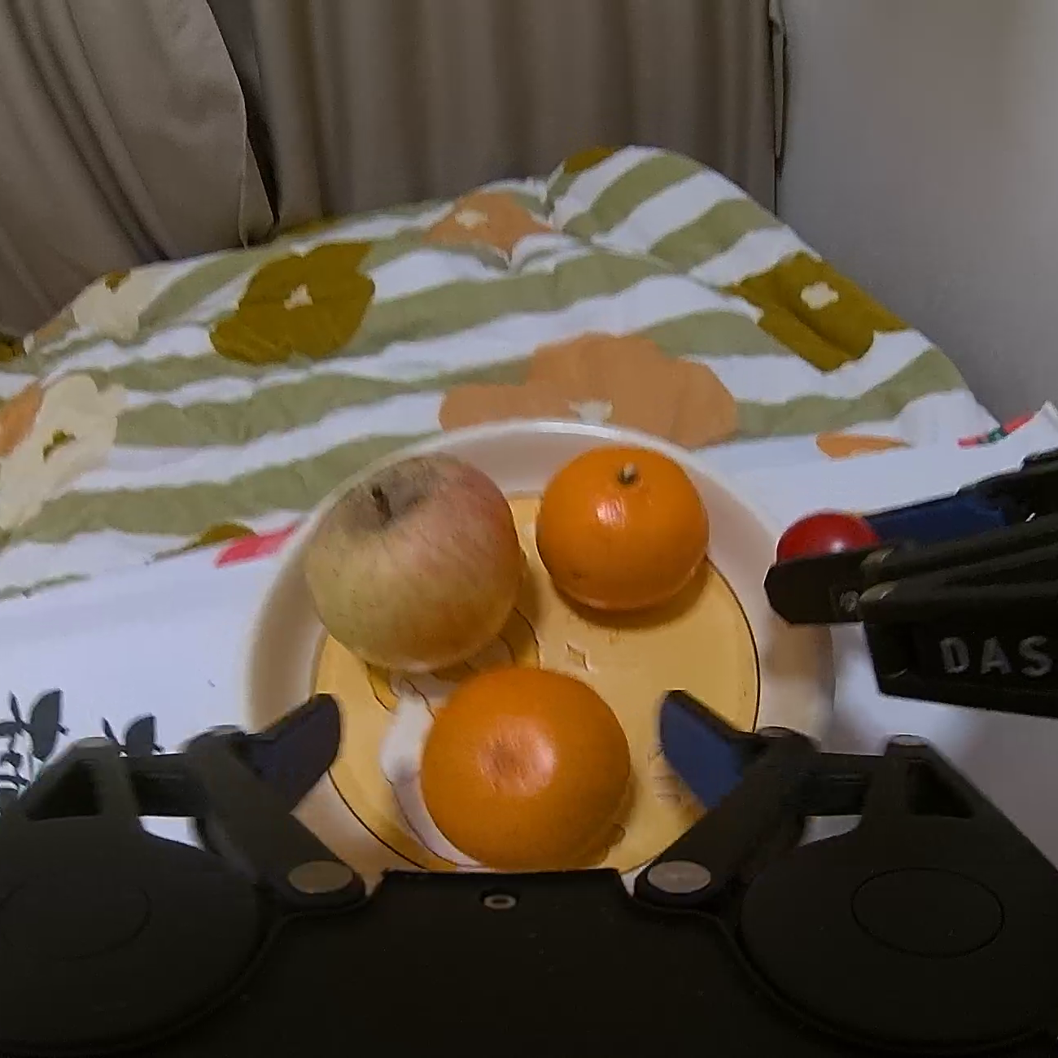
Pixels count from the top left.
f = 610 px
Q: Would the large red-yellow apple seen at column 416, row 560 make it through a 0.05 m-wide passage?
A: No.
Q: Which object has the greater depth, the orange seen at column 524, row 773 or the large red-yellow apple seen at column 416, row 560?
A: The large red-yellow apple.
